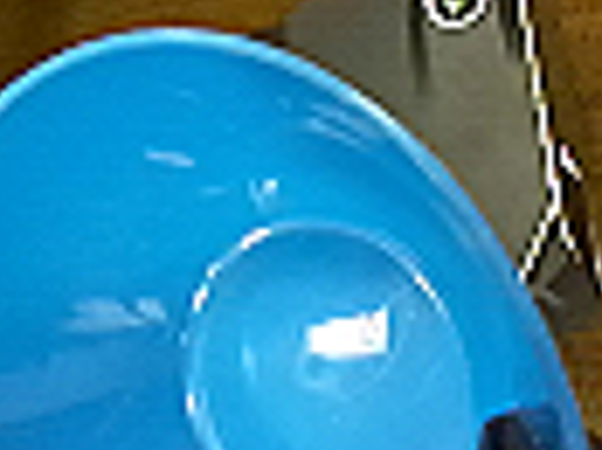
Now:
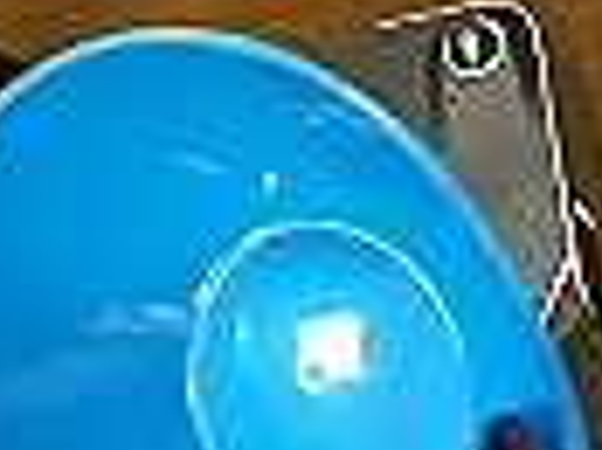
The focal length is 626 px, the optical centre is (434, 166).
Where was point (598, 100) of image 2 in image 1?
[584, 55]
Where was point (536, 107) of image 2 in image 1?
[521, 59]
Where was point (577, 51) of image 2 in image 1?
[563, 6]
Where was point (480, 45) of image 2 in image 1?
out of view
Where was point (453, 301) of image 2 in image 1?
moved
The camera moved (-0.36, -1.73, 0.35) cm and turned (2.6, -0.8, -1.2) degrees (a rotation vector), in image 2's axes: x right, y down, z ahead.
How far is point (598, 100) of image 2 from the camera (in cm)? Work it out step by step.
Match in image 1: (584, 55)
Lens distortion: small
Without the rotation = (584, 55) rotated by (-2.6, 0.8, 1.2) degrees = (594, 87)
Shift in y = 87 - 100 = -13 px
Pixels from centre = 87 - 166 = -79 px
Depth = (focal length · move down - pixels from centre · move ahead) / shift = (626 · (-1.73) - (-79) · 0.35) / (-13) = (-1082.98 - (-27.65)) / (-13) = -1055.33 / (-13) = 81.2 cm
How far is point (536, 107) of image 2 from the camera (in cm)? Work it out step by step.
Match in image 1: (521, 59)
Lens distortion: small
Without the rotation = (521, 59) rotated by (-2.6, 0.8, 1.2) degrees = (531, 90)
Shift in y = 90 - 107 = -17 px
Pixels from centre = 90 - 166 = -76 px
Depth = (focal length · move down - pixels from centre · move ahead) / shift = (626 · (-1.73) - (-76) · 0.35) / (-17) = (-1082.98 - (-26.6)) / (-17) = -1056.38 / (-17) = 62.1 cm
